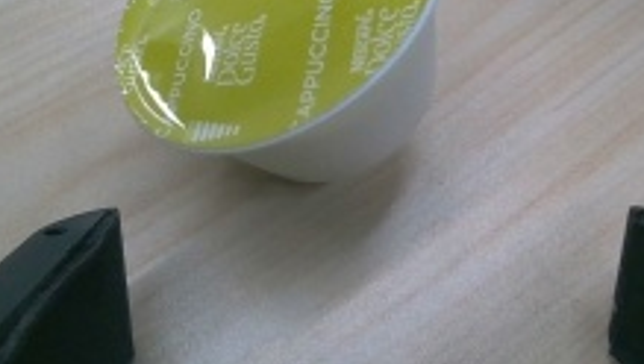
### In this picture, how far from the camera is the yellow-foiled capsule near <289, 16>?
Approx. 8.9 centimetres

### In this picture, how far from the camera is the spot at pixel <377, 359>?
Approx. 10.3 centimetres

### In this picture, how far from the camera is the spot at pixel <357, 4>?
Approx. 8.7 centimetres

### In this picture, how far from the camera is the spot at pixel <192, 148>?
Approx. 8.9 centimetres

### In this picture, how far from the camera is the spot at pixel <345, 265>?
Approx. 11.1 centimetres

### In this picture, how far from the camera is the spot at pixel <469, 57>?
Approx. 13.6 centimetres

